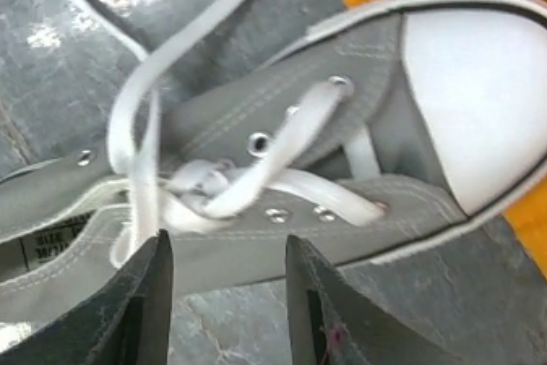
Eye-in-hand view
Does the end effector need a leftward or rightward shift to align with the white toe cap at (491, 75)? right
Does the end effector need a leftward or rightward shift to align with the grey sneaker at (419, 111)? right
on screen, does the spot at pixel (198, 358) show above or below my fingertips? below
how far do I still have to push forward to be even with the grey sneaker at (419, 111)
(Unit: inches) 2.6 in
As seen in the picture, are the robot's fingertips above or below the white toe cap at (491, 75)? below
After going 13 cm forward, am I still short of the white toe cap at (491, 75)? no
